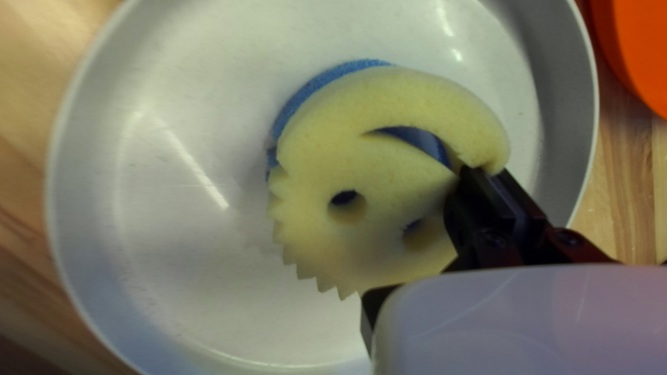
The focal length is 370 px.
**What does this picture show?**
A black gripper is at a yellow smiley-face sponge with a blue one beneath it, over a whitish round dish on a wooden surface.

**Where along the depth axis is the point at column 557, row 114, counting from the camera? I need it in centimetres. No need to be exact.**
Approx. 19 cm.

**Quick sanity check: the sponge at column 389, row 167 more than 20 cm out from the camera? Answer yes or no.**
No.

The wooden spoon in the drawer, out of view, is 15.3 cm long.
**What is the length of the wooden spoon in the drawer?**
15.3 cm

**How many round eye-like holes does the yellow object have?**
It has two round holes.

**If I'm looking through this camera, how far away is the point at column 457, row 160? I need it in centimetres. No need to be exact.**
Approx. 14 cm.

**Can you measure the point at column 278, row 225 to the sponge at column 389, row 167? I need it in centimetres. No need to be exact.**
Approx. 5 cm.

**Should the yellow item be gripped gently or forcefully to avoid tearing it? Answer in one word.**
Gently

